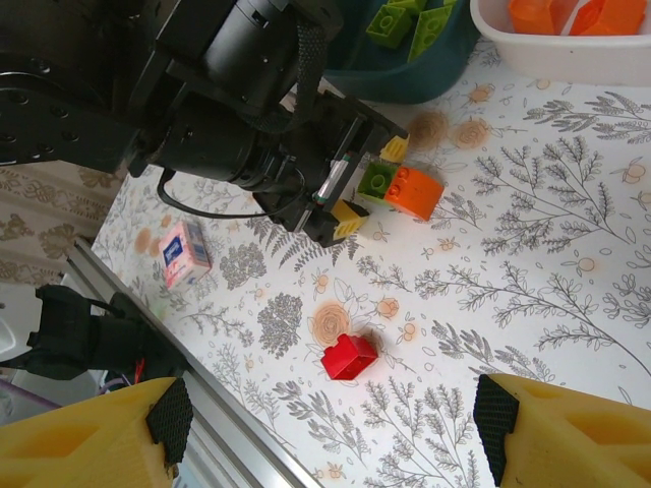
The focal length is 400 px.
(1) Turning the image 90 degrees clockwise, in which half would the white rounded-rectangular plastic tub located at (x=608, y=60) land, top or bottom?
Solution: Bottom
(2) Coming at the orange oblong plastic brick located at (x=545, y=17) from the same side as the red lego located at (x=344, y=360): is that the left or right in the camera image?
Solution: Left
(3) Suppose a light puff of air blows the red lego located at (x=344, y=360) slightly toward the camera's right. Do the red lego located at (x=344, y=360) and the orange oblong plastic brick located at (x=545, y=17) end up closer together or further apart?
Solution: Closer together
